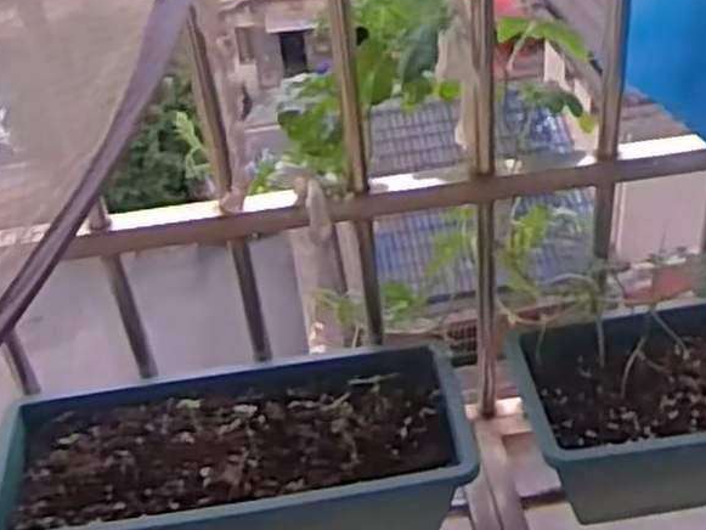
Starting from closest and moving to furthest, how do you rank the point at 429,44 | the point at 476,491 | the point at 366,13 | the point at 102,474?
the point at 429,44, the point at 366,13, the point at 102,474, the point at 476,491

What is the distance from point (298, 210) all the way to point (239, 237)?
6.0 cm

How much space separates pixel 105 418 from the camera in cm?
94.1

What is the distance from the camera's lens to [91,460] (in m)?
0.907

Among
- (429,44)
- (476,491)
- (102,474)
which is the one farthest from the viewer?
(476,491)

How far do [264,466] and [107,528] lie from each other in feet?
0.481

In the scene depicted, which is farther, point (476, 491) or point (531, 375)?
point (476, 491)

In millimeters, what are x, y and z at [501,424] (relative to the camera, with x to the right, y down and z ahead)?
(167, 180, 1062)

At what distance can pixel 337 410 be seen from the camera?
0.914m

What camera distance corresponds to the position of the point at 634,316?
97.7 cm

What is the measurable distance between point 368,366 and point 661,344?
303 millimetres

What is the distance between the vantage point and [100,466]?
901 millimetres

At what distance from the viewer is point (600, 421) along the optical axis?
0.899m

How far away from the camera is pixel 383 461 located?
0.876 m

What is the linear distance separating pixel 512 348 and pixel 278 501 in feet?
0.940

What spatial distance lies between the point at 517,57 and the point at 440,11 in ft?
0.395

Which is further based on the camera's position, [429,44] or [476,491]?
[476,491]

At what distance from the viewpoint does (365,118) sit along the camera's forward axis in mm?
827

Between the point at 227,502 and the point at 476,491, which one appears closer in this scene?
the point at 227,502

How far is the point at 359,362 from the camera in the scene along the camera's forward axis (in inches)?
38.31

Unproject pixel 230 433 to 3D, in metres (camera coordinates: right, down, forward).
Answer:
(-0.118, 0.162, 0.916)

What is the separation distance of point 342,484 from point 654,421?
302 millimetres

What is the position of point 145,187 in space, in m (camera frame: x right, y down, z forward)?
(-0.188, -0.070, 0.862)
